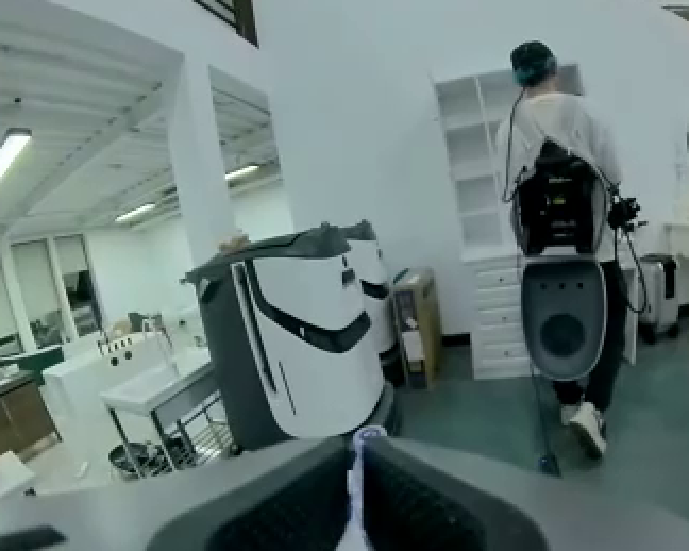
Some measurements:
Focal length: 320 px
### Is the gap between the camera and pixel (x=262, y=115) smaller than 6 m?
yes

### Is pixel (x=83, y=464) nearer than 1 m to the camera or not?
no

### How far into the scene is pixel (x=275, y=241), counting from the camera? A rough figure will do.
1.2 m

### Give me the depth of pixel (x=154, y=232). A rough figure will do.
5.8 m

### i need the depth for pixel (x=303, y=364)
A rough figure will do.
1.2 m

